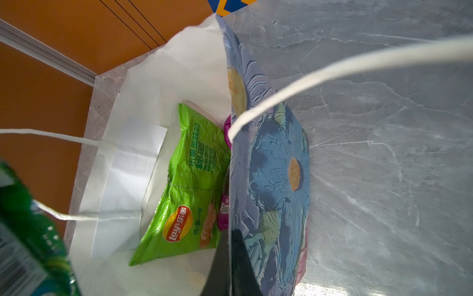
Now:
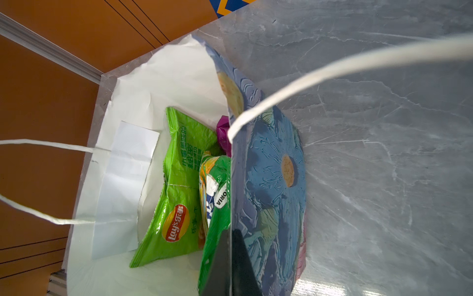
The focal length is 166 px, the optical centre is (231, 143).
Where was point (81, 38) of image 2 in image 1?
[74, 39]
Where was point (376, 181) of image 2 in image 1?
[382, 182]
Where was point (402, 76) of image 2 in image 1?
[404, 77]
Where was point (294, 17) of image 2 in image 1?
[295, 19]
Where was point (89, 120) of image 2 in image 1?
[83, 123]
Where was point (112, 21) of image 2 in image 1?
[107, 21]
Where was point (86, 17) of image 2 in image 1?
[79, 17]
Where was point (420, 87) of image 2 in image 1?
[423, 88]
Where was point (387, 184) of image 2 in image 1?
[393, 185]
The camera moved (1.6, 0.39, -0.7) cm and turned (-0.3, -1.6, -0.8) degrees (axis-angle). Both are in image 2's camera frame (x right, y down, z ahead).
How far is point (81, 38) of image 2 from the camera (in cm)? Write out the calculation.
Match in image 1: (74, 39)
Lens distortion: small, but non-square pixels can throw off triangulation
Depth ≈ 59.1 cm
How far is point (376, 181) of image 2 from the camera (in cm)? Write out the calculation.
Match in image 1: (382, 182)
Lens distortion: small
Without the rotation = (382, 182) rotated by (0.3, 1.6, 0.8) degrees = (390, 184)
Shift in x = 390 − 376 = 14 px
Pixels from centre = 390 − 231 = 159 px
Depth = (focal length × move right − pixels from centre × move ahead) / shift = (166 × 1.6 − 159 × (-0.7)) / 14 = (265.6 − (-111.3)) / 14 = 376.9 / 14 = 26.9 cm
